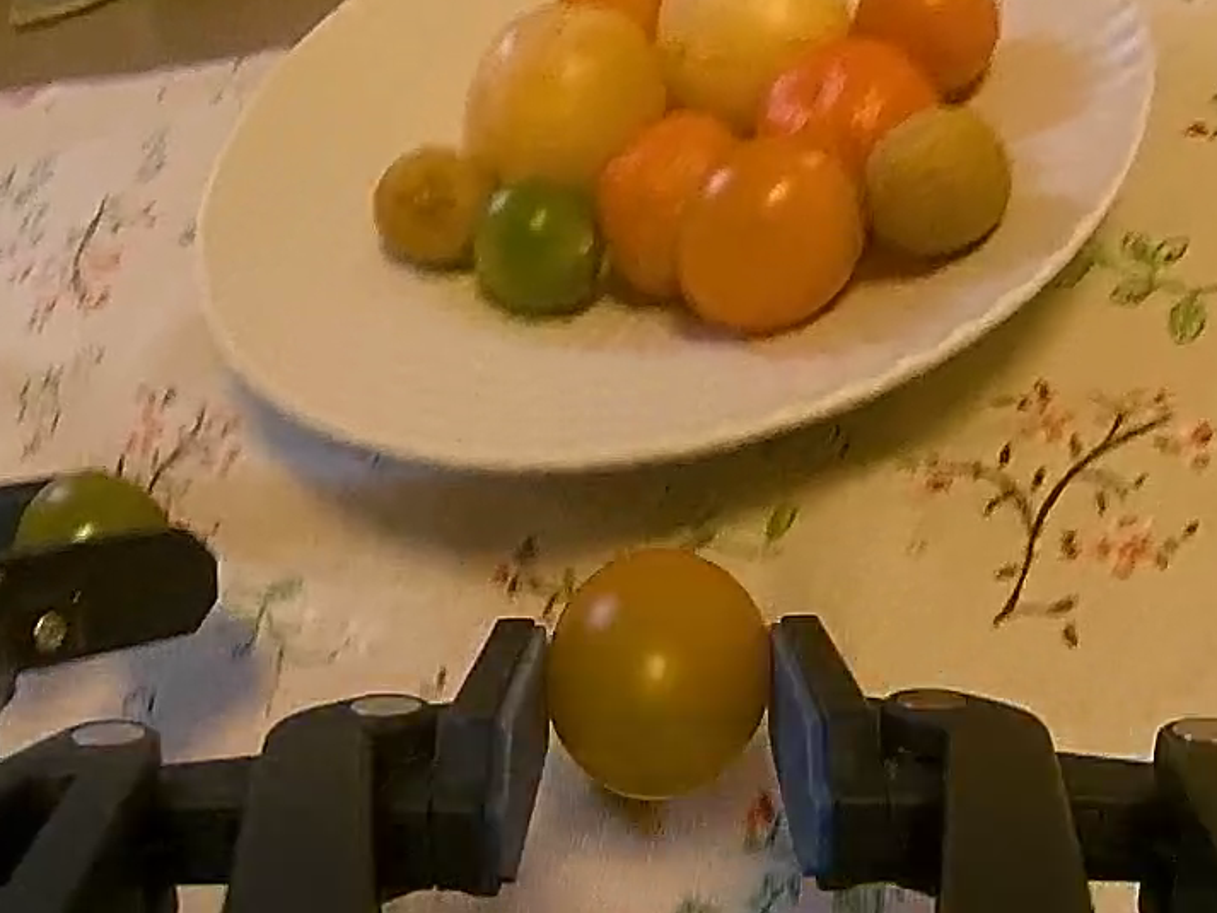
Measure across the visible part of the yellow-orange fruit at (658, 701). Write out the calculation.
True size ≈ 2.9 cm
Edges: (658, 548), (658, 802)
Apparent size = 802 - 548 = 254 px
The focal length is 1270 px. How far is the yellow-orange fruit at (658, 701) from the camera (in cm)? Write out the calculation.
Distance = focal length * true size / apparent size = 1270 * 2.9 / 254 = 14.5 cm
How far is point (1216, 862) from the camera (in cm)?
7.1
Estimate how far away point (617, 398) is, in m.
0.22
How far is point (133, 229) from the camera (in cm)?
35.6
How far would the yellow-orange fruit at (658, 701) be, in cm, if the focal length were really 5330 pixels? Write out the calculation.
Distance = focal length * true size / apparent size = 5330 * 2.9 / 254 = 60.9 cm
